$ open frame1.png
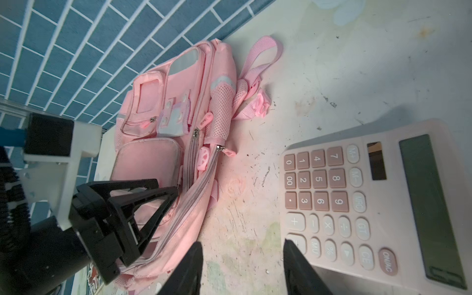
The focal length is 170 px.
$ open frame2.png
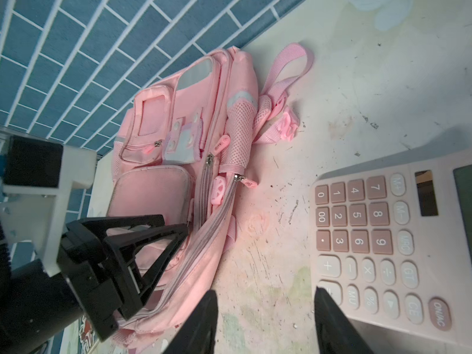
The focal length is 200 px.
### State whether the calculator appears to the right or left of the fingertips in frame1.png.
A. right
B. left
A. right

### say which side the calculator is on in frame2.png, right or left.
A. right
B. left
A. right

